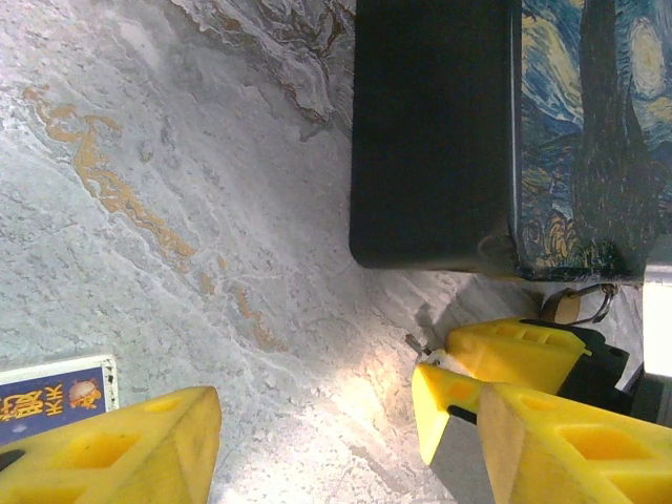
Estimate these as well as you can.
From fingertips to the padlock near <576, 305>, what's the distance? -> 0.205 meters
What distance is the small printed card near <53, 385> from the camera at? -> 0.114 meters
Horizontal alignment with the small printed card near <53, 385> requires moving which way, left or right? -> left
